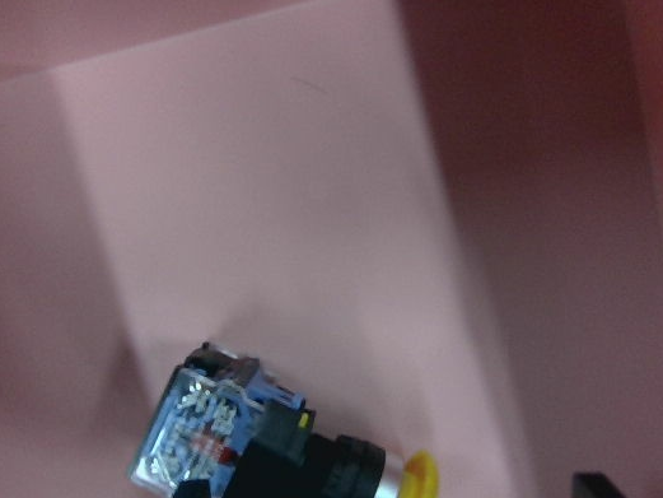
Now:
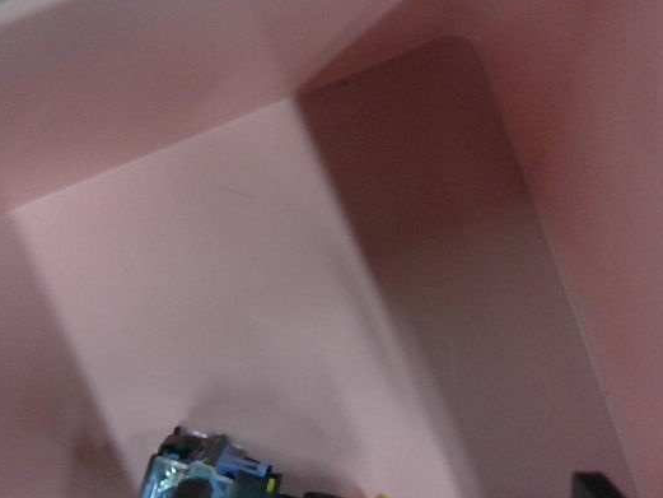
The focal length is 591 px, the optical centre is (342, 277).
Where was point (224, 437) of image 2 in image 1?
[257, 361]
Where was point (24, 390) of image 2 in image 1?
[44, 276]
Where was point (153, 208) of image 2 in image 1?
[212, 90]
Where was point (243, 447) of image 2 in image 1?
[276, 375]
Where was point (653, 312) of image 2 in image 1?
out of view
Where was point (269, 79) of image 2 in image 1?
out of view
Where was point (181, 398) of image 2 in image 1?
[215, 311]
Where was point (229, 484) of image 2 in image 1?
[259, 411]
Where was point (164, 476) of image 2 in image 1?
[188, 391]
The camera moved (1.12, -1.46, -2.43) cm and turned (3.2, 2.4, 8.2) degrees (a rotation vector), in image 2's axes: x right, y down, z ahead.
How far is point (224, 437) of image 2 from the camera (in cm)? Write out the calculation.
In image 1: (257, 361)
Lens distortion: small
With the camera's turn undone = (257, 361) rotated by (-3.2, -2.4, -8.2) degrees = (246, 409)
Shift in y = 409 - 437 = -28 px
Pixels from centre = 409 - 277 = 132 px
Depth = (focal length * move down - pixels from centre * move ahead) / shift = (591 * (-1.46) - 132 * (-2.43)) / (-28) = (-862.86 - (-320.76)) / (-28) = -542.1 / (-28) = 19.4 cm
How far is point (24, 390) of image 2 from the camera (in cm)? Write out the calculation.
In image 1: (44, 276)
Lens distortion: small
With the camera's turn undone = (44, 276) rotated by (-3.2, -2.4, -8.2) degrees = (17, 355)
Shift in y = 355 - 390 = -35 px
Pixels from centre = 355 - 277 = 78 px
Depth = (focal length * move down - pixels from centre * move ahead) / shift = (591 * (-1.46) - 78 * (-2.43)) / (-35) = (-862.86 - (-189.54)) / (-35) = -673.32 / (-35) = 19.2 cm
